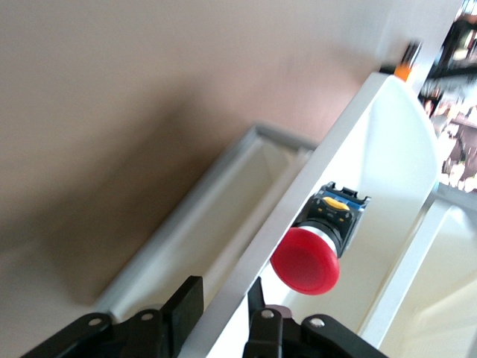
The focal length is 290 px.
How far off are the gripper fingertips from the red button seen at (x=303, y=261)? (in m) ~0.051 metres
